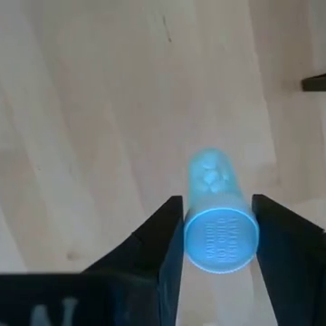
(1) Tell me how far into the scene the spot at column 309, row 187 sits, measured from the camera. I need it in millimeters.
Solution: I'd say 285 mm.
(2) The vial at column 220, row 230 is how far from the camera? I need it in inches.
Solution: 3.6 in, roughly.
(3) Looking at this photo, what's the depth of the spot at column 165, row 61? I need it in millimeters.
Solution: Depth: 268 mm.
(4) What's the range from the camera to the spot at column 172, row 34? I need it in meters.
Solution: Somewhere near 0.262 m.
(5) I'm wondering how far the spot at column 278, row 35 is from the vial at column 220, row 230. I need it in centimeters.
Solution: approx 22.7 cm
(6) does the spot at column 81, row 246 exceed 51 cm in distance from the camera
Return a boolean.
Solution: False
